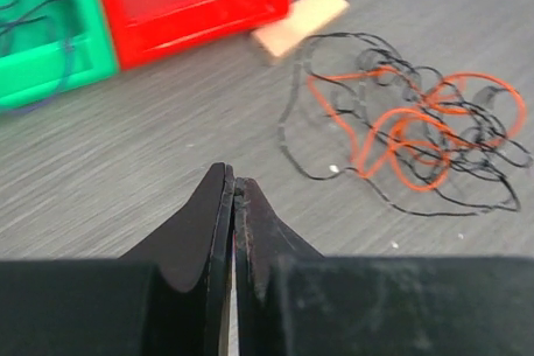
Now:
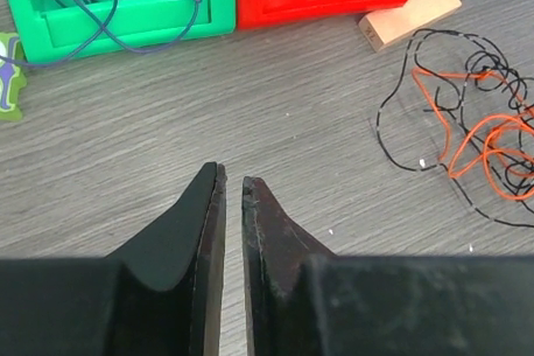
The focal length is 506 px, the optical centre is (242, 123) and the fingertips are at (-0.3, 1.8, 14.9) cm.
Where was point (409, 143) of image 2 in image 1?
[318, 151]
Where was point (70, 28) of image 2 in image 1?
out of view
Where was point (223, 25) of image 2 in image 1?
[105, 68]
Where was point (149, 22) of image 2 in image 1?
[23, 80]
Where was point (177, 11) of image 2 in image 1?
[50, 64]
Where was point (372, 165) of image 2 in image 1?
[284, 180]
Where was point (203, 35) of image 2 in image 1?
[86, 82]
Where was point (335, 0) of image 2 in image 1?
[216, 24]
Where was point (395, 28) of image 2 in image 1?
[285, 39]
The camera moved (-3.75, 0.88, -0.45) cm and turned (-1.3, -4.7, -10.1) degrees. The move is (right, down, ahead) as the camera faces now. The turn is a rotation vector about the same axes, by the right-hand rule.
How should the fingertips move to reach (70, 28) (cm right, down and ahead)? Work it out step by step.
In image 1: out of view, so can't triangulate
Depth ~ 27.3 cm
Right of the camera = (x - centre x) * depth / focal length = (70 - 242) * 27.3 / 506 = -9.3 cm
Down from the camera = (y - centre y) * depth / focal length = (28 - 123) * 27.3 / 506 = -5.1 cm
From the fingertips = (right, down, depth) - fingertips = (-9.3, -5.1, 27.3) - (-0.3, 1.8, 14.9) = (-9.0, -6.9, 12.4) cm
Between the fingers? no
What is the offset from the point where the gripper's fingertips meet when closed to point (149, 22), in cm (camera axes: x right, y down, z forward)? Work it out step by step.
In image 1: (23, 80)
Lens distortion: small
Corrected for the turn = (23, 80) rotated by (1.3, 4.7, 10.1) degrees = (81, 37)
Disparity in x = 81 - 149 = -68 px
Pixels from centre = 81 - 242 = -161 px
Depth = (focal length * move right - pixels from centre * move ahead) / disparity = (506 * (-3.75) - (-161) * (-0.45)) / (-68) = (-1897.5 - 72.45) / (-68) = -1969.95 / (-68) = 29.0 cm
Right of the camera = (x - centre x) * depth / focal length = (149 - 242) * 29.0 / 506 = -5.3 cm
Down from the camera = (y - centre y) * depth / focal length = (22 - 123) * 29.0 / 506 = -5.8 cm
From the fingertips = (right, down, depth) - fingertips = (-5.3, -5.8, 29.0) - (-0.3, 1.8, 14.9) = (-5.0, -7.6, 14.1) cm
Between the fingers? no
